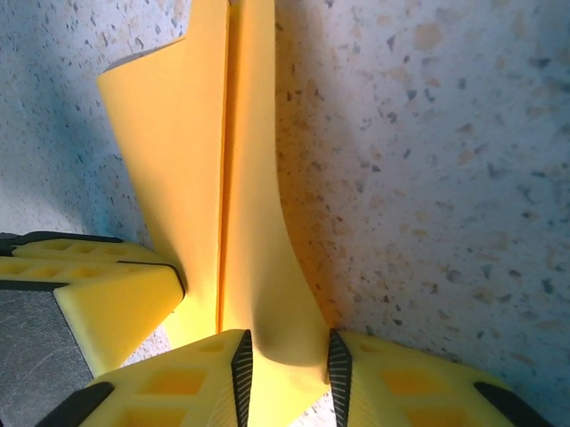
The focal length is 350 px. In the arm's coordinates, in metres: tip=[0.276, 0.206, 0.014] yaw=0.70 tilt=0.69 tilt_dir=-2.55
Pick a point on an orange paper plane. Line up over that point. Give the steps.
Orange paper plane: pixel (223, 188)
Spot straight below the gripper: (302, 336)
Offset right in the image ≈ -0.028 m
Offset up in the image ≈ 0.038 m
Image right, in the arm's axes = (cos(yaw), sin(yaw)) = (cos(0.70), sin(0.70)) = (0.765, 0.644)
Image up, in the arm's axes = (-sin(yaw), cos(yaw)) = (-0.644, 0.765)
Move = offset right × image right + offset up × image up = -0.028 × (0.765, 0.644) + 0.038 × (-0.644, 0.765) = (-0.046, 0.011) m
Target = tip + move = (0.276, 0.206) + (-0.046, 0.011) = (0.230, 0.217) m
Length of the move = √((-0.046)² + 0.011²) = 0.047 m
Lined up already (within 0.02 m)? 0.047 ≥ 0.02, so no
